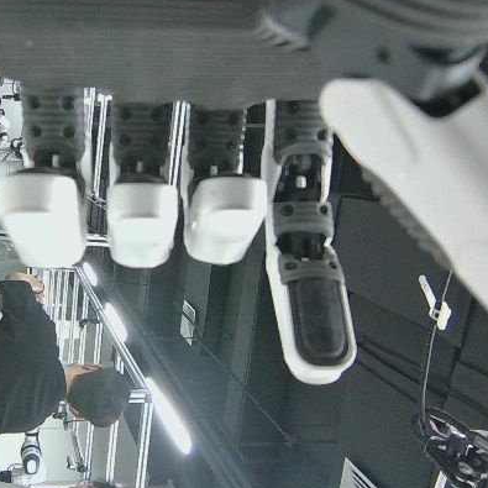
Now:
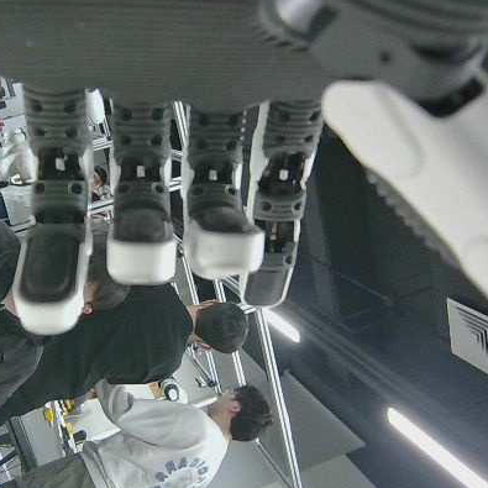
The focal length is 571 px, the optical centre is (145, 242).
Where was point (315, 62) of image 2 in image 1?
on the gripper
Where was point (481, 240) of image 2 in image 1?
on the gripper
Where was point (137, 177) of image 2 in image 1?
moved
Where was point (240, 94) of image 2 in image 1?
on the gripper
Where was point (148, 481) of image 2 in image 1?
out of view
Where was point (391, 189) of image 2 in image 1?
on the gripper
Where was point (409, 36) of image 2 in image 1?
on the gripper
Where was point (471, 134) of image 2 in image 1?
on the gripper
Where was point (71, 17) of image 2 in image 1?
on the gripper
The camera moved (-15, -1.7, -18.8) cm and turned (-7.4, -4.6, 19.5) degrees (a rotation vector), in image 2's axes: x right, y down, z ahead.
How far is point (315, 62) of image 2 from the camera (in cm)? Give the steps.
Same point in image 1: it moves with the camera, so can't triangulate
Estimated depth ≈ 8.5 cm
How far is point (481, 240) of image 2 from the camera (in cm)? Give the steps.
Same point in image 1: it moves with the camera, so can't triangulate
Estimated depth ≈ 7.4 cm
